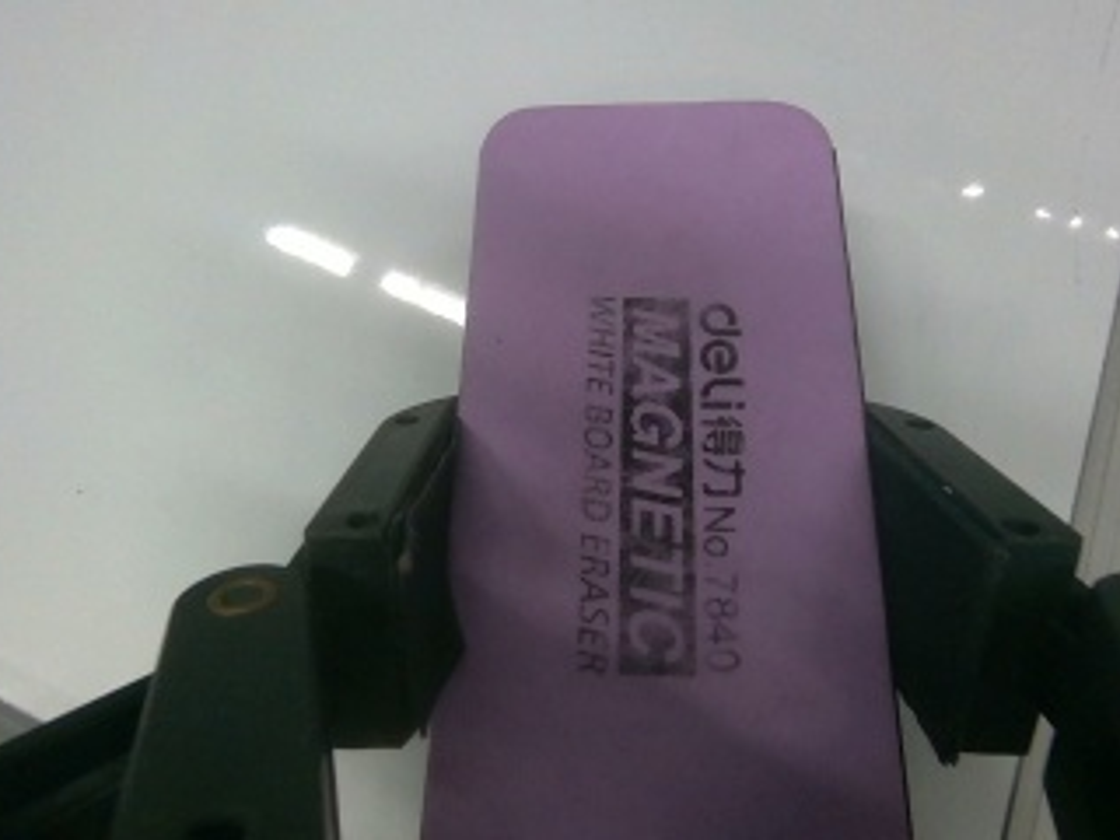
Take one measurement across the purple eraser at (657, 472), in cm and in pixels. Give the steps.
Real size ≈ 4.2 cm
Edge pixels: (460, 472), (866, 472)
Size in the image = 866 − 460 = 406 px
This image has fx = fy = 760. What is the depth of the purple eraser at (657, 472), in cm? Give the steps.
Distance = focal length × real size ÷ size in the image = 760 × 4.2 ÷ 406 = 7.9 cm
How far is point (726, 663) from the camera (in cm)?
7.5
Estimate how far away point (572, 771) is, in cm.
7.3
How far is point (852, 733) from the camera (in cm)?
7.3
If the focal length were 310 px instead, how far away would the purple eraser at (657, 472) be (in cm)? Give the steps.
Distance = focal length × real size ÷ size in the image = 310 × 4.2 ÷ 406 = 3.2 cm
